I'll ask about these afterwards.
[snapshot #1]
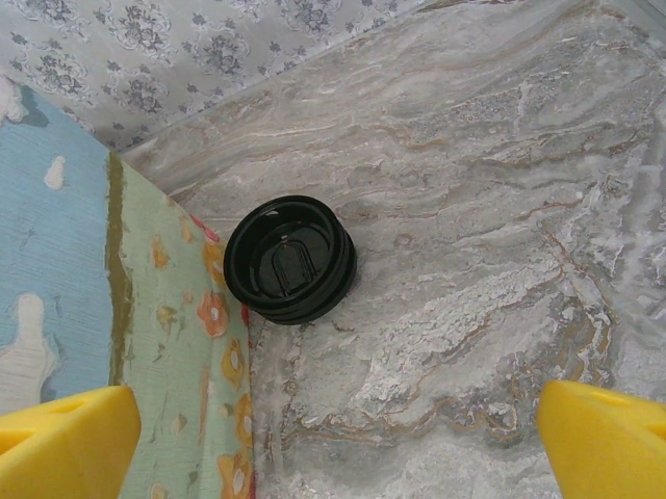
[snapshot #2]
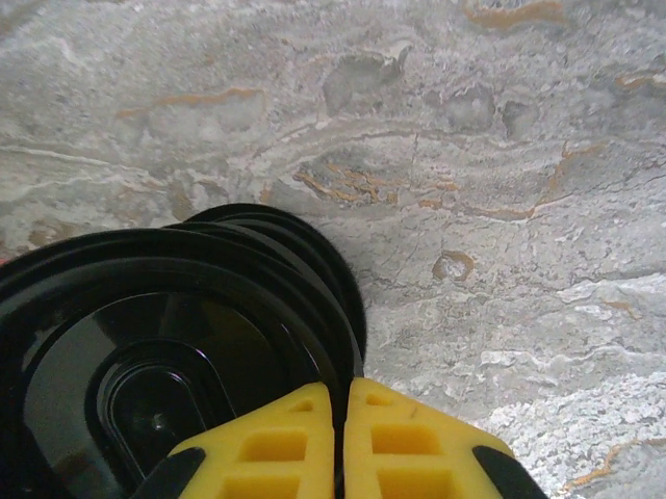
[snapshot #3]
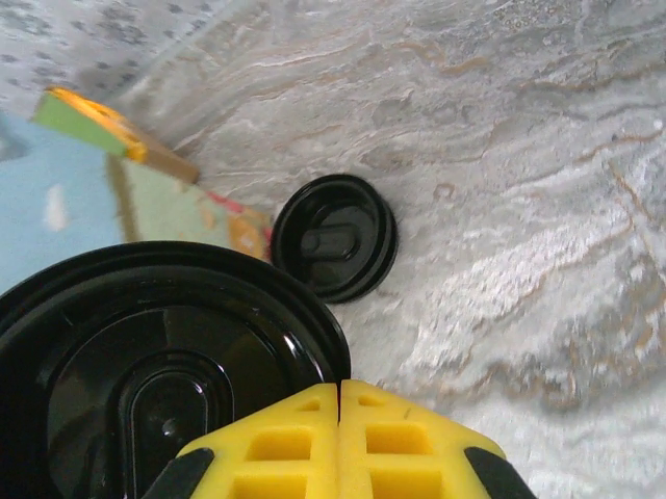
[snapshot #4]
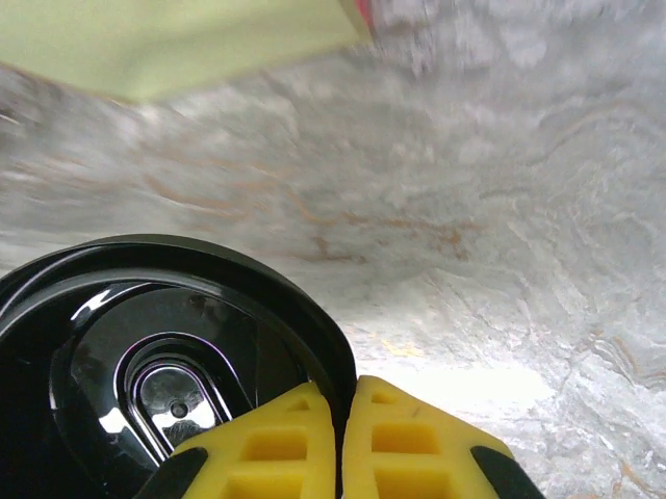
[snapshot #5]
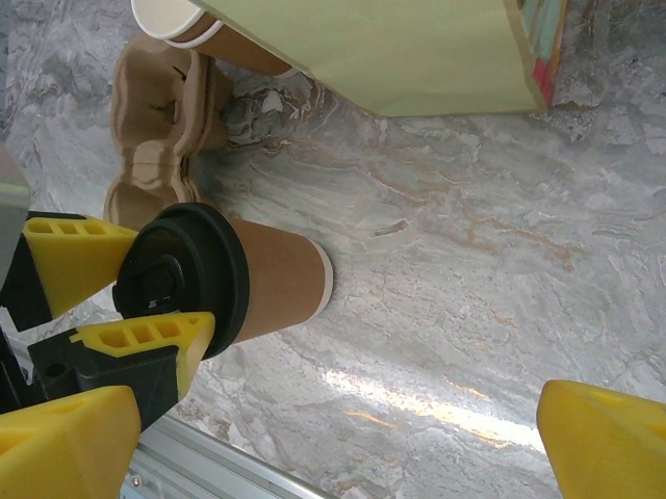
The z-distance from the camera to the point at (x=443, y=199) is 10.0 inches.
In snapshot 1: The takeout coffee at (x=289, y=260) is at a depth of 11.8 inches.
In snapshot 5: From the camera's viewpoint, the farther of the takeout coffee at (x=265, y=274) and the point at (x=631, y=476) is the takeout coffee at (x=265, y=274).
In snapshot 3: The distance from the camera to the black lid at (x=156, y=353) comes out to 4.2 inches.
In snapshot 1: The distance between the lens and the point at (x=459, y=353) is 10.2 inches.
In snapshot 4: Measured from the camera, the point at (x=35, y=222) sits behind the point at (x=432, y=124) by 2.0 inches.
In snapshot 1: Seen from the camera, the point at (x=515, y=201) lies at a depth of 11.5 inches.
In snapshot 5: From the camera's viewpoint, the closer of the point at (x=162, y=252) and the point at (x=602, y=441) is the point at (x=602, y=441).
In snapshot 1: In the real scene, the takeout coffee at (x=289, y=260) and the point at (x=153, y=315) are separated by 4.2 inches, point to point.
